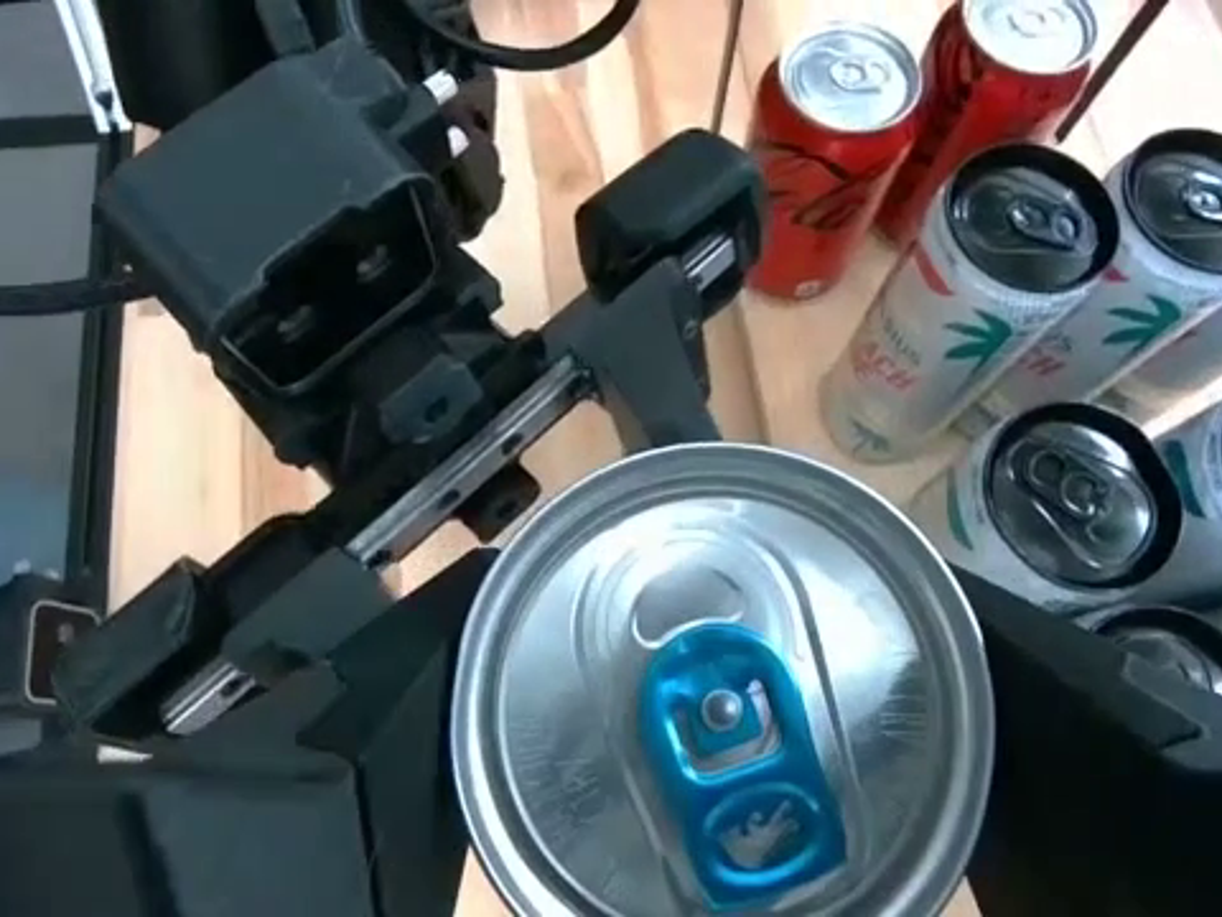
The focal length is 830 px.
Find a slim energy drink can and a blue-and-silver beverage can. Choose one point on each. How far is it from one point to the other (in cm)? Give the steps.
Slim energy drink can: at (1006, 263), depth ≈ 25.0 cm
Blue-and-silver beverage can: at (724, 717), depth ≈ 7.6 cm
Offset across the image ≈ 13.3 cm
Depth offset = 25.0 - 7.6 = 17.4 cm
Straight-line distance = √(offset across the image² + depth offset²) = √(13.3² + 17.4²) = 21.9 cm
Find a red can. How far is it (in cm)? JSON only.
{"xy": [831, 128], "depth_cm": 30.3}
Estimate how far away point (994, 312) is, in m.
0.257
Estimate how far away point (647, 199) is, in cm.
18.6
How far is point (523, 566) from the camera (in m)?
0.081
